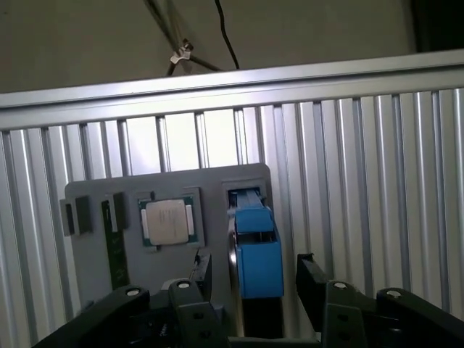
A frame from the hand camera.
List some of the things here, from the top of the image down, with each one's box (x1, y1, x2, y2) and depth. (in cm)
1. gray plastic tray: [61, 164, 272, 333], 28.5 cm
2. blue plastic connector: [233, 189, 283, 299], 13.1 cm
3. green RAM module: [102, 201, 130, 290], 26.9 cm

